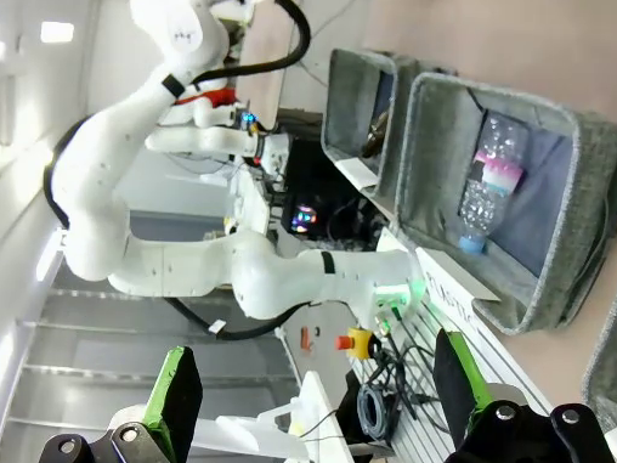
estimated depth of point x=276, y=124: 1.90 meters.
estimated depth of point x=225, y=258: 0.80 meters.
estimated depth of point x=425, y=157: 0.56 meters.
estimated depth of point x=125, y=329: 3.86 meters.
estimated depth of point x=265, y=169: 2.08 meters.
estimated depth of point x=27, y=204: 3.43 meters.
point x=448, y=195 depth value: 0.57 meters.
